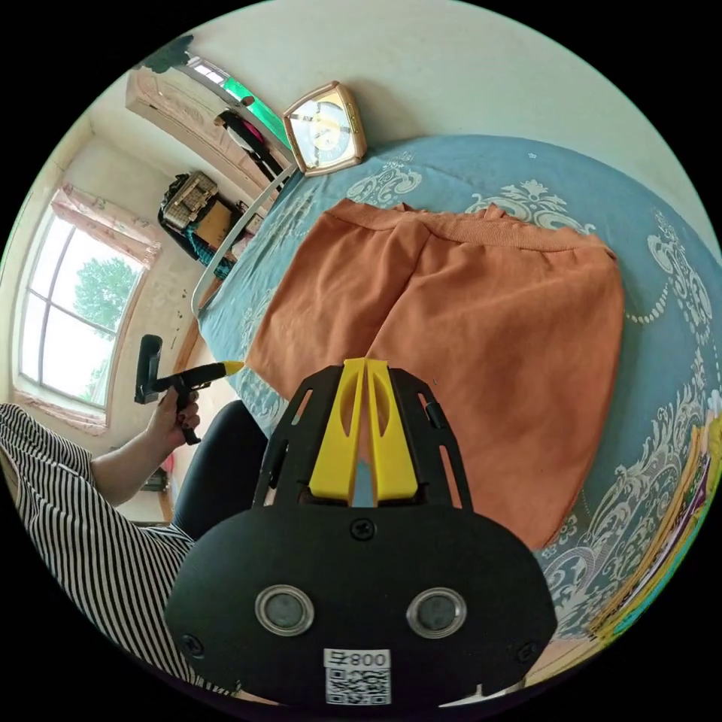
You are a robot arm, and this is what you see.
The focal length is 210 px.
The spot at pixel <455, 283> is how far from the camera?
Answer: 23.0 cm.
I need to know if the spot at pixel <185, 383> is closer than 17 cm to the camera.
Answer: No.
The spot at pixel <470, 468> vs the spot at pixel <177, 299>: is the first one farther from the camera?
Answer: No.
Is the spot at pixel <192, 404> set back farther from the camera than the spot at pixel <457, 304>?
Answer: Yes.
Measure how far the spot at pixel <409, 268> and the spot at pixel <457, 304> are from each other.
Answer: 9.4 cm.
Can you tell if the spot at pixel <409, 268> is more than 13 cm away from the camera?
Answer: Yes.
